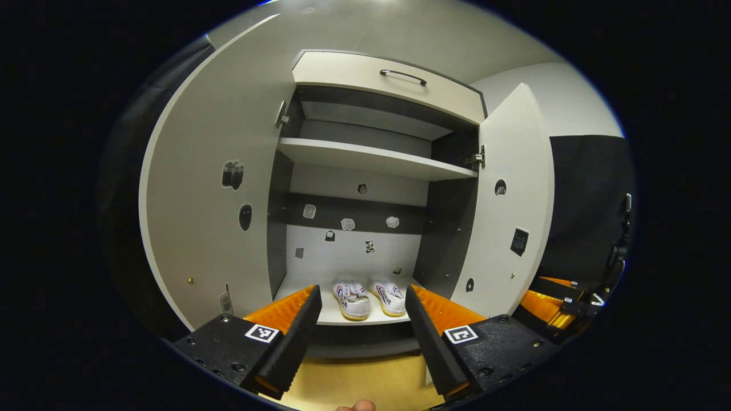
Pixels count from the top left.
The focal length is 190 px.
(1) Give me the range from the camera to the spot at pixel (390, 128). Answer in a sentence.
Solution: The depth of the spot at pixel (390, 128) is 560 mm.
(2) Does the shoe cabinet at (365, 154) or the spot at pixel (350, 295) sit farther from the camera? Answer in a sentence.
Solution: Looking at the shoe cabinet at (365, 154) and the spot at pixel (350, 295), the one further back is the spot at pixel (350, 295).
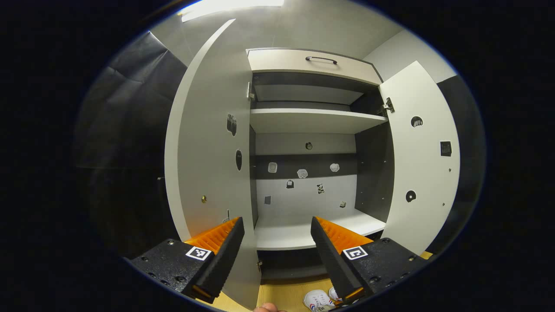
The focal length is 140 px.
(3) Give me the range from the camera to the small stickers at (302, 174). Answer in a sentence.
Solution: The depth of the small stickers at (302, 174) is 582 mm.
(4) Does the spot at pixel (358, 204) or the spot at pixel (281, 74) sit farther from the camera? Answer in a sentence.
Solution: Looking at the spot at pixel (358, 204) and the spot at pixel (281, 74), the one further back is the spot at pixel (358, 204).
